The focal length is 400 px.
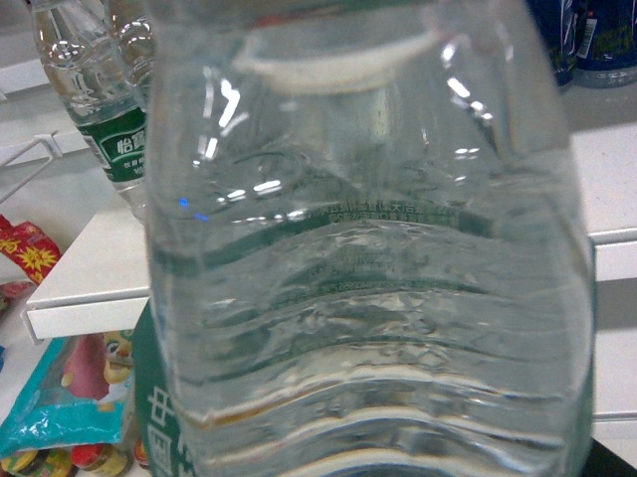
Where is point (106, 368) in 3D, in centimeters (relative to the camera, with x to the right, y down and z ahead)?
(-30.4, 16.5, 54.6)

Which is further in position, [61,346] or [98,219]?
[61,346]

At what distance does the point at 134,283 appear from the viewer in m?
0.343

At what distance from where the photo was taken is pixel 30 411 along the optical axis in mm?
528

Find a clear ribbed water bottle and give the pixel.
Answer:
(368, 258)

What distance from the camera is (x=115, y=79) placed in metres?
0.306

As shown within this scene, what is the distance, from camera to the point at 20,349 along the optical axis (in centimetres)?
67.7

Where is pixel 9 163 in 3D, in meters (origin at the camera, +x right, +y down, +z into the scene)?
(-0.500, -0.136, 0.622)

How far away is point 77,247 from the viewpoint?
41.2 cm

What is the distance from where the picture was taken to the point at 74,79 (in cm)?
29.8

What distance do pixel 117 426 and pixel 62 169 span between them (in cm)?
43.5

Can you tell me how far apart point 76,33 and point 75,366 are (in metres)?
0.450

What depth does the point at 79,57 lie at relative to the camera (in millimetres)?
292

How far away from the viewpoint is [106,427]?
19.24 inches

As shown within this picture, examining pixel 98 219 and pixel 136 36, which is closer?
pixel 136 36

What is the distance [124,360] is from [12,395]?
208mm

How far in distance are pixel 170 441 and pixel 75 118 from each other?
12.65 inches

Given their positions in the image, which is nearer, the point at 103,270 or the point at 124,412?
the point at 103,270
